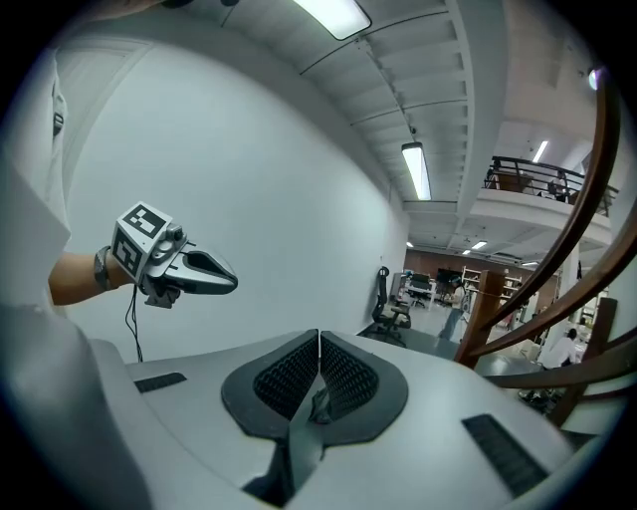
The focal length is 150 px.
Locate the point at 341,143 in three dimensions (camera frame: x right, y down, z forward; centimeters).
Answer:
(20.6, -103.3, 118.8)

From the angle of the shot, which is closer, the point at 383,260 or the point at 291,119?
the point at 291,119

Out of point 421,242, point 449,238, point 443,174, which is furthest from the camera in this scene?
point 421,242

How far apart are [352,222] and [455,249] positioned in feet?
19.32

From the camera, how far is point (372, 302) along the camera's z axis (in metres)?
2.31

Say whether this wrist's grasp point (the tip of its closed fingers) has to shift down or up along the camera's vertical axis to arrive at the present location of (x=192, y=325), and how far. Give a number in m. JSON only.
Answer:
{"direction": "down", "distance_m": 0.292}

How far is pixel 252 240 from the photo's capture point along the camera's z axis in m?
0.78

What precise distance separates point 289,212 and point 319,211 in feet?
0.94

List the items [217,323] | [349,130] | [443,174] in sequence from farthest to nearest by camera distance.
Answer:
1. [443,174]
2. [349,130]
3. [217,323]

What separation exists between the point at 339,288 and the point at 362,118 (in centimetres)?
172.9

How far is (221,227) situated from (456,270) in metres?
7.16

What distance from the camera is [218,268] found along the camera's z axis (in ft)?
0.72

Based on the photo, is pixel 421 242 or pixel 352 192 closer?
pixel 352 192

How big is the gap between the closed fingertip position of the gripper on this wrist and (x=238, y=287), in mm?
794

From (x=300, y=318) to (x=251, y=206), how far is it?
88.9 cm

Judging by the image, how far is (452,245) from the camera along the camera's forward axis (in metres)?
4.55

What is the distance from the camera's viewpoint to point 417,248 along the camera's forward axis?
18.548 ft

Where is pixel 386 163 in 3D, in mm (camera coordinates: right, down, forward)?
(937, -1291, 1806)

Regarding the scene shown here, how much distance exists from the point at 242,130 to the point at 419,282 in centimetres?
612.8

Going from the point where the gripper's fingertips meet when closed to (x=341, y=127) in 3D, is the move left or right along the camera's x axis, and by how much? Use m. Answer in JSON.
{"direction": "right", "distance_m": 0.219}

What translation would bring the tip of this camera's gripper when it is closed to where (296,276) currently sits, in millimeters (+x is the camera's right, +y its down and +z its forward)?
(-159, 89, 954)

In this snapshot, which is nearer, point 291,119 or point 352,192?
point 291,119

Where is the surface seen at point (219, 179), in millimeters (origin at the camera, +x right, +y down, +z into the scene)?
(-475, -365, 596)

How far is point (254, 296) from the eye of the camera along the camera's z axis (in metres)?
0.84

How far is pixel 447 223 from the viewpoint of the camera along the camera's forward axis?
3.34 metres

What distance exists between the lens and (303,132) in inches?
34.59

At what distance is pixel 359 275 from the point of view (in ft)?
5.88
